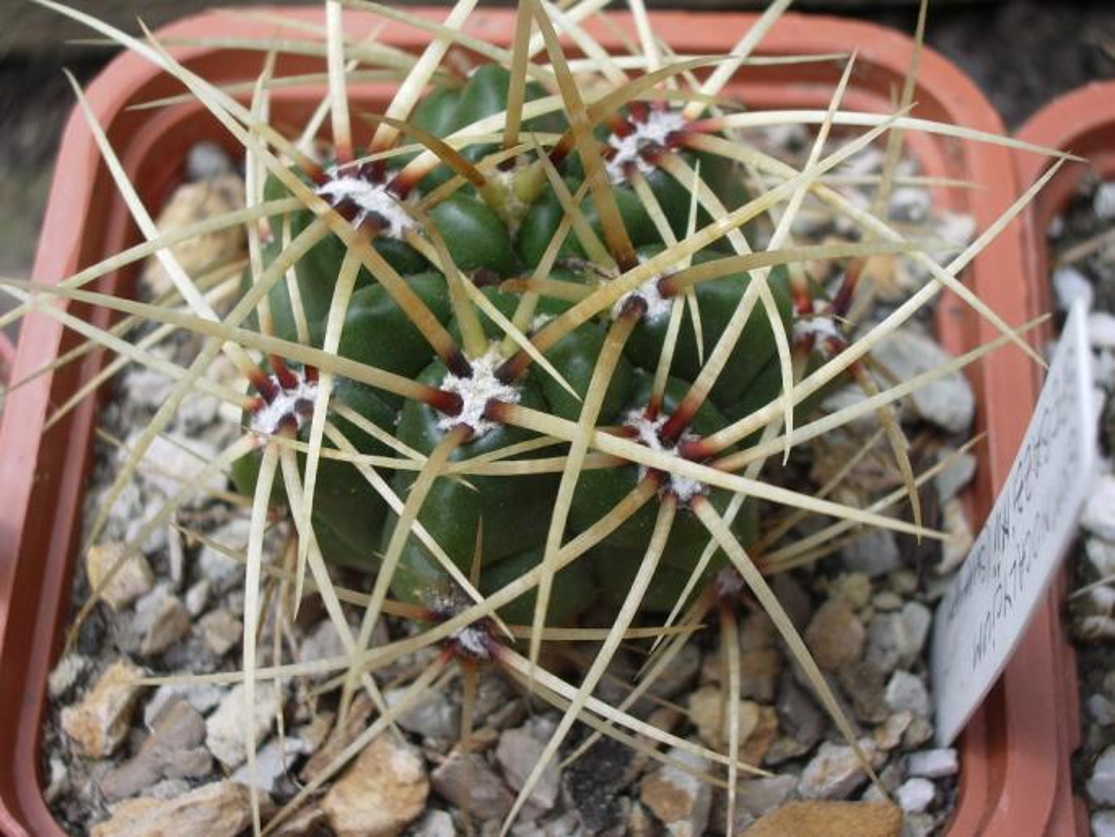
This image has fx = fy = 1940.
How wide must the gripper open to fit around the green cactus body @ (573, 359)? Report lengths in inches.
1.7
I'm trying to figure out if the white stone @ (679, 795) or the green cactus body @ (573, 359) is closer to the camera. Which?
green cactus body
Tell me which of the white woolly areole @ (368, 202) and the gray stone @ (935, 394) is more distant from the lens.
gray stone
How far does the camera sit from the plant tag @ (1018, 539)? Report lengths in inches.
5.8
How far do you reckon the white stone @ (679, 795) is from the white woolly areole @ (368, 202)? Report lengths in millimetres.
59
